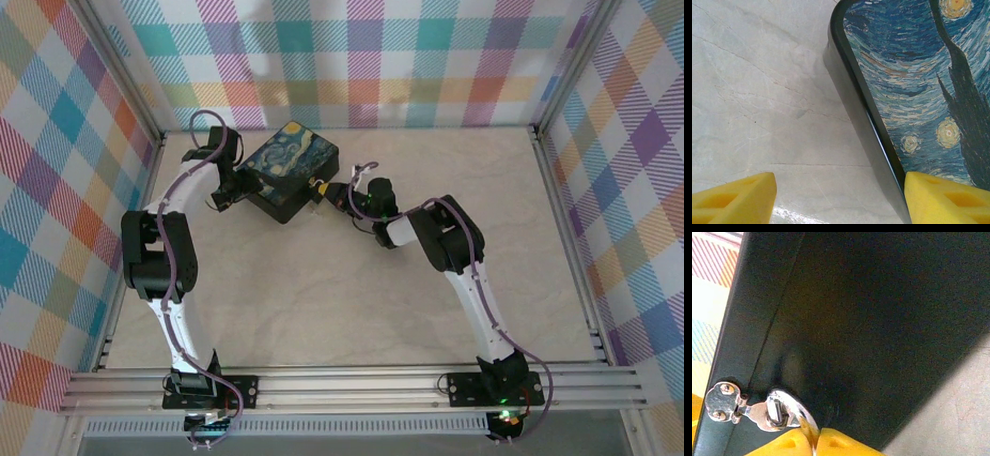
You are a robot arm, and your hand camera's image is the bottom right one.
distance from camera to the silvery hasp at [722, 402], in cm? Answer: 10
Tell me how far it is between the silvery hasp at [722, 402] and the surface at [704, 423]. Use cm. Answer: 2
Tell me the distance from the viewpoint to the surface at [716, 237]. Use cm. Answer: 57
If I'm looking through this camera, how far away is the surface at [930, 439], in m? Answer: 0.12
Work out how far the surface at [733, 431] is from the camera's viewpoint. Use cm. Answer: 11
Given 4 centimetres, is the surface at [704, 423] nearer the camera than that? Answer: no
